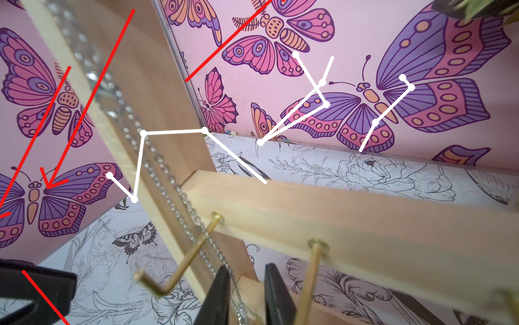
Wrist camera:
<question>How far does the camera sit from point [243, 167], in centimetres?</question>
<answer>41.1 cm</answer>
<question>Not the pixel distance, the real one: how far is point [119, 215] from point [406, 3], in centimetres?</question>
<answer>55.6 cm</answer>
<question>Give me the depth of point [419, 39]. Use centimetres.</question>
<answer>27.8 cm</answer>
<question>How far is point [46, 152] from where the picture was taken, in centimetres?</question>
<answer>36.4 cm</answer>
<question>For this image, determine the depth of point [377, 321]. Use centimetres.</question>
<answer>18.4 cm</answer>
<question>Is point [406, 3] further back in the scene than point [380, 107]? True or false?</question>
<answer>False</answer>
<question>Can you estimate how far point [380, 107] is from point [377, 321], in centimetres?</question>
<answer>28.2 cm</answer>
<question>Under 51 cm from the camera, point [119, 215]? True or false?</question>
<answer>True</answer>
